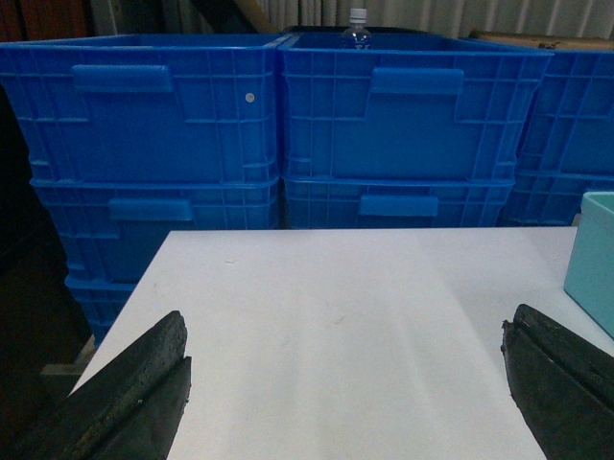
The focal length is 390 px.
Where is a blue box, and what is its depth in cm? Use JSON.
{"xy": [420, 105], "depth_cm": 46.5}
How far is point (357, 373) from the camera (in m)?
0.31
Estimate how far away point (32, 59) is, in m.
0.40
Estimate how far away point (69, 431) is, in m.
0.07
